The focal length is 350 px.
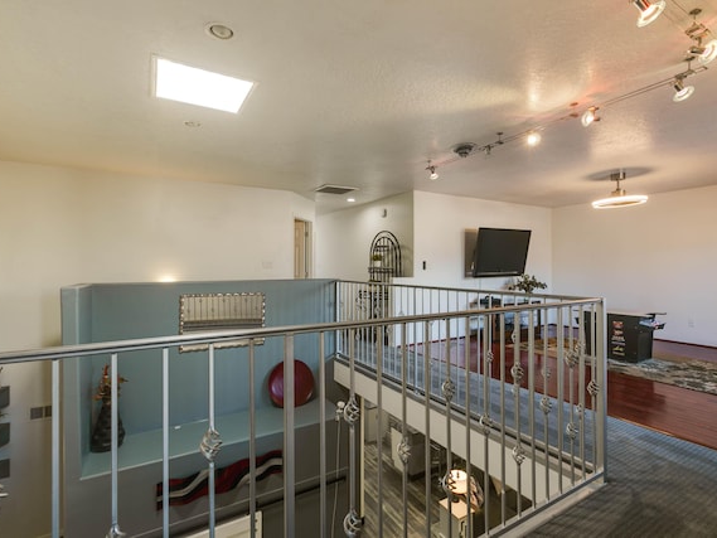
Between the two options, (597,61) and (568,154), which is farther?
(568,154)

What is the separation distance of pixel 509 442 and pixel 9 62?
4.00 meters

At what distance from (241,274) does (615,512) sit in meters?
4.87

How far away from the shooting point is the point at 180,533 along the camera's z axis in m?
3.78

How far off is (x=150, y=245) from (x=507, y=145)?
180 inches

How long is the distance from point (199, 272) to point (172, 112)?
2720 millimetres

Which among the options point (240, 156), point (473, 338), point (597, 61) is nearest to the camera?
point (597, 61)

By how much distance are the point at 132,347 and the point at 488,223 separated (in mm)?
6303

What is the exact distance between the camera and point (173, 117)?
2892 millimetres

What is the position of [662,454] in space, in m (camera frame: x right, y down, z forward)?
(2.21, 1.34, 2.51)

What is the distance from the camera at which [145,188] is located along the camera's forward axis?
4757mm

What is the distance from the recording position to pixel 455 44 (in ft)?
6.29

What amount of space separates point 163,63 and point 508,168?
3769mm

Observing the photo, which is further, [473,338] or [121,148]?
[473,338]

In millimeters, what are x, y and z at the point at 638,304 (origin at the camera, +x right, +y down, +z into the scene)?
(4941, 620, 6098)

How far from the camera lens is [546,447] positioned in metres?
2.08

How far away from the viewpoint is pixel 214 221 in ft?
17.0

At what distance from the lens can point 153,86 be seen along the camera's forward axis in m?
2.37

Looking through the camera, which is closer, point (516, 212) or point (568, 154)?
point (568, 154)

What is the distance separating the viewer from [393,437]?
21.8 ft

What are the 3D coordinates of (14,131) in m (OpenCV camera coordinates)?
(-3.06, -1.22, 3.18)

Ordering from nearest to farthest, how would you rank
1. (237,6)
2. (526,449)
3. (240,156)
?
(237,6) → (526,449) → (240,156)

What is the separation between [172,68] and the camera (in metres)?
2.22
